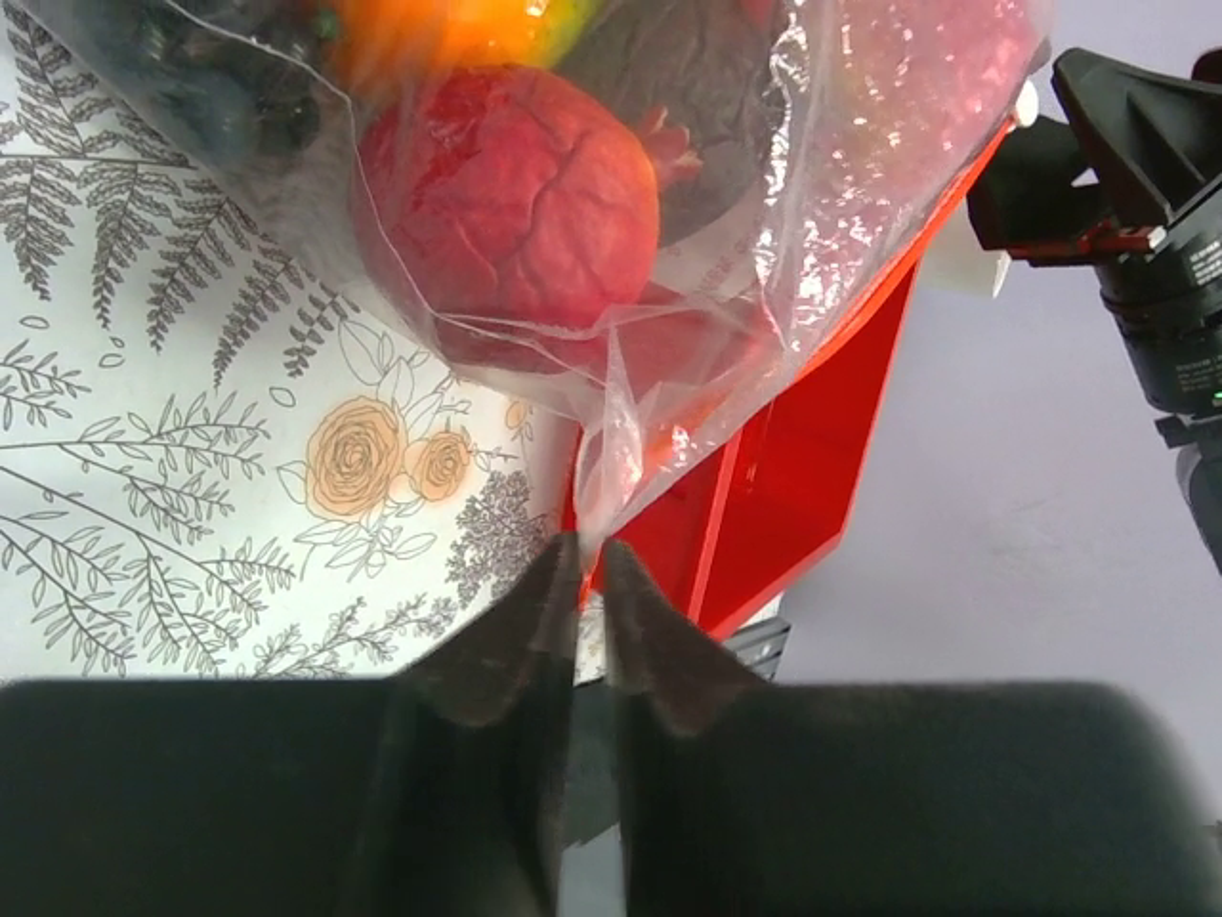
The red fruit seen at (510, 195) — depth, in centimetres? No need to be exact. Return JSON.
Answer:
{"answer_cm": 14}
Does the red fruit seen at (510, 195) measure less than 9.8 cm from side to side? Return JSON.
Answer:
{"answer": true}
